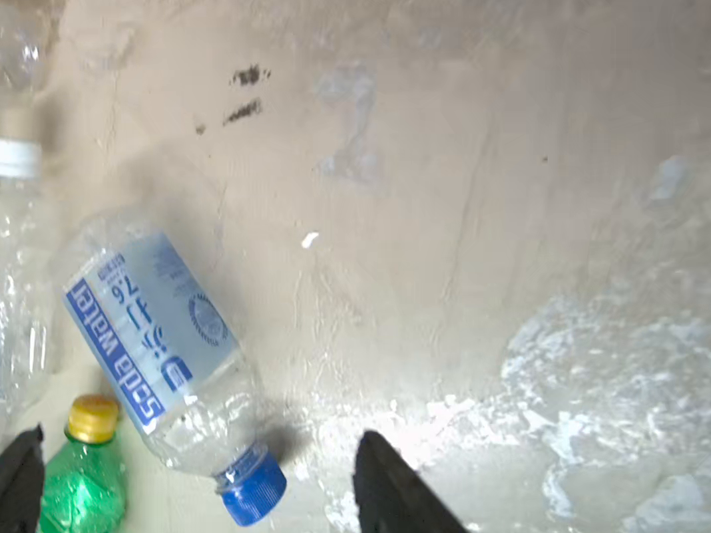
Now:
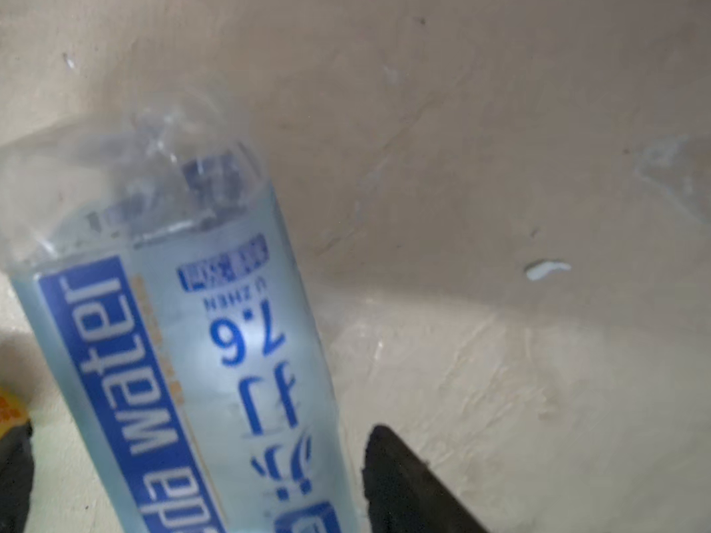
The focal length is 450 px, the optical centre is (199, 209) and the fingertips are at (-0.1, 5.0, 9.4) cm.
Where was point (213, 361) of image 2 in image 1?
[115, 303]
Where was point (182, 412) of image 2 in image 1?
[115, 329]
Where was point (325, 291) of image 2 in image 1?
[219, 288]
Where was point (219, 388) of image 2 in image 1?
[121, 314]
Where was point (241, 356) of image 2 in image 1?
[123, 298]
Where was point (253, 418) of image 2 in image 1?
[135, 322]
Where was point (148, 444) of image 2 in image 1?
[110, 349]
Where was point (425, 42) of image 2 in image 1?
[214, 163]
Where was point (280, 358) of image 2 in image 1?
[137, 296]
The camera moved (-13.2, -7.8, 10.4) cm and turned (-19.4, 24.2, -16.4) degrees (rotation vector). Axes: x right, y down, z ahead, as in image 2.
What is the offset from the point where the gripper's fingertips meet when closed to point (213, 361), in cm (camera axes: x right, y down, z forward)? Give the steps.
Same point in image 1: (115, 303)
Lens distortion: small
With the camera's turn undone = (115, 303) rotated by (19.4, -24.2, 16.4) degrees = (-117, 87)
Shift in x = -117 - 213 = -330 px
Pixels from centre = -117 - 199 = -316 px
Depth = (focal length * move right - pixels from centre * move ahead) / shift = (450 * (-13.2) - (-316) * 10.4) / (-330) = (-5940 - (-3286.4)) / (-330) = -2653.6 / (-330) = 8.0 cm
Right of the camera: about 0.2 cm
Down from the camera: about 2.5 cm
From the fingertips = (right, down, depth) - fingertips = (0.2, 2.5, 8.0) - (-0.1, 5.0, 9.4) = (0.3, -2.5, -1.4) cm
Would closing now pinch that exact spot? no
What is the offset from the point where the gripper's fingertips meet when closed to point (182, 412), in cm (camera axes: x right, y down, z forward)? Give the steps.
Same point in image 1: (115, 329)
Lens distortion: small
With the camera's turn undone = (115, 329) rotated by (19.4, -24.2, 16.4) degrees = (-122, 117)
Shift in x = -122 - 182 = -304 px
Pixels from centre = -122 - 199 = -321 px
Depth = (focal length * move right - pixels from centre * move ahead) / shift = (450 * (-13.2) - (-321) * 10.4) / (-304) = (-5940 - (-3338.4)) / (-304) = -2601.6 / (-304) = 8.6 cm
Right of the camera: about -0.3 cm
Down from the camera: about 3.6 cm
From the fingertips = (right, down, depth) - fingertips = (-0.3, 3.6, 8.6) - (-0.1, 5.0, 9.4) = (-0.2, -1.4, -0.8) cm
Would closing now pinch that exact spot? maybe
